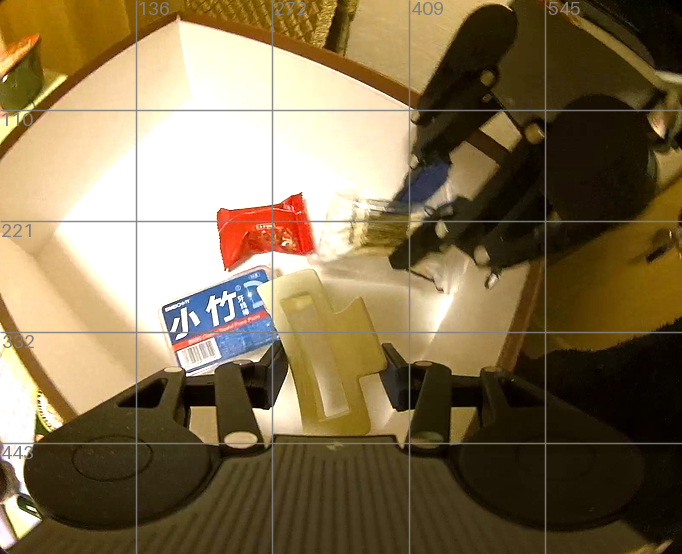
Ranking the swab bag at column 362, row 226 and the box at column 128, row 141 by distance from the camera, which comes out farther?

The box.

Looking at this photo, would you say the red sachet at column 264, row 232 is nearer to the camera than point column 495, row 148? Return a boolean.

False

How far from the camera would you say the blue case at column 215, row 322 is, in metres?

0.187 m.

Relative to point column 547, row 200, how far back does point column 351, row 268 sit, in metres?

0.153 m.

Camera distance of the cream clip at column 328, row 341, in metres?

0.143 m.

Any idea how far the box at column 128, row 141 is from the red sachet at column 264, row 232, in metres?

0.187 m.

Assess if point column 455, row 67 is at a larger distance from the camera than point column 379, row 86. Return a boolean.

False

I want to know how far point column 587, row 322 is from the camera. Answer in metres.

0.762 m.

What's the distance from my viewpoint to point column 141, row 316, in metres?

0.208 m.

